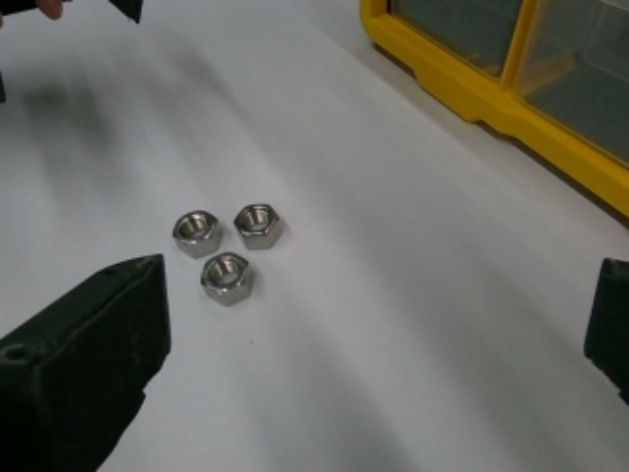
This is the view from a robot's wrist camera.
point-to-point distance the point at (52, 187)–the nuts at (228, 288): 15 cm
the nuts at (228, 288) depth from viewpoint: 19 cm
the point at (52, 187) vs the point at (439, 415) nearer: the point at (439, 415)
